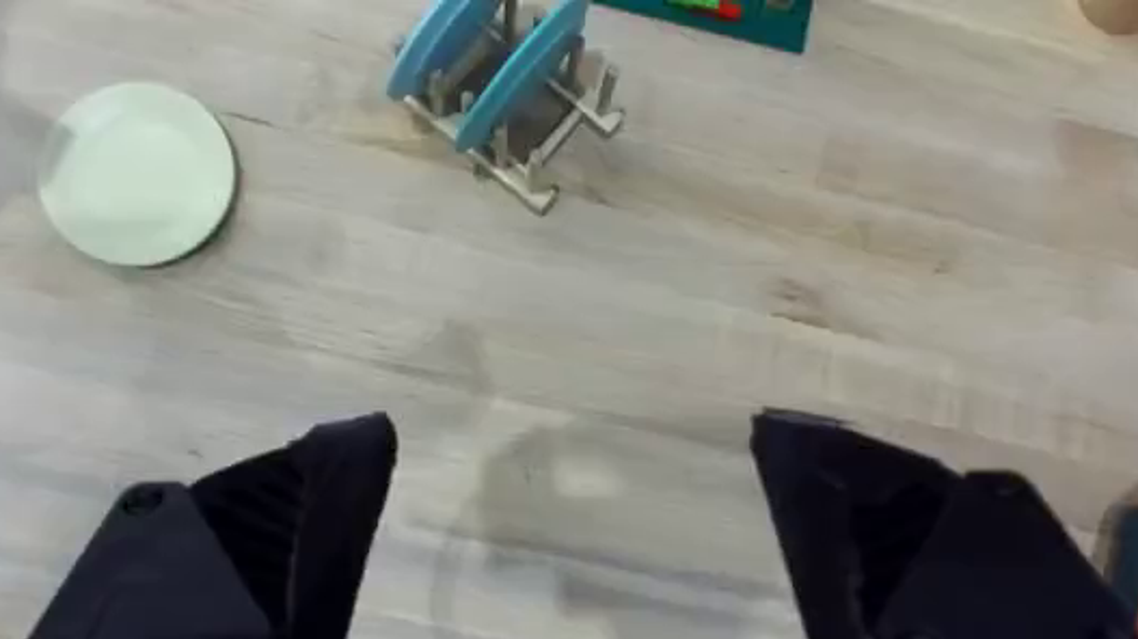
* **the plate @ (141,175) span across:** 0.12 metres.
